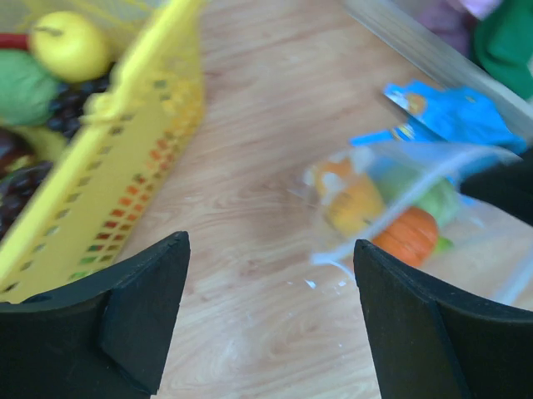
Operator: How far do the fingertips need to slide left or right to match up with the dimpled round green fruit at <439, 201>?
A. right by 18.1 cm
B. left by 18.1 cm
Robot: A
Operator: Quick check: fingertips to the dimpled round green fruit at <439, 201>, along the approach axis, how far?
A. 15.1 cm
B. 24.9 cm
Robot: A
